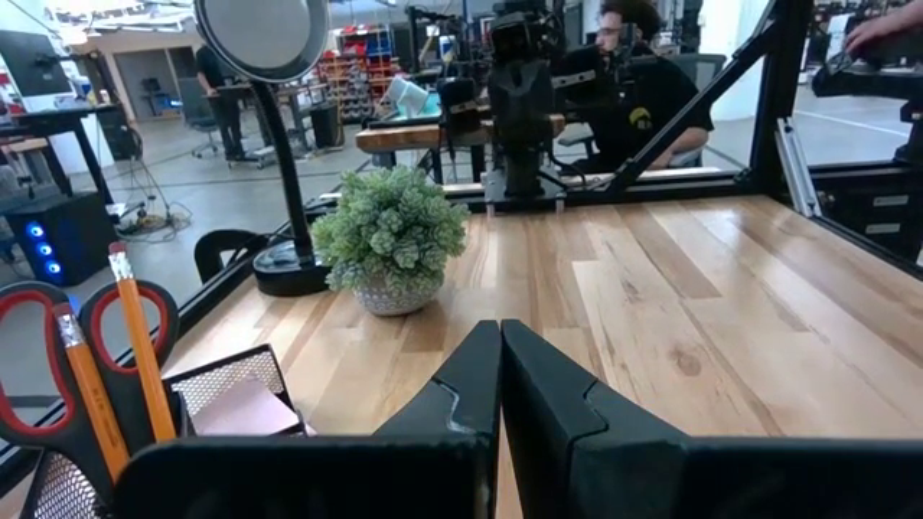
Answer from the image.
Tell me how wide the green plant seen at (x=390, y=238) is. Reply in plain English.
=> I'd put it at 14.2 centimetres.
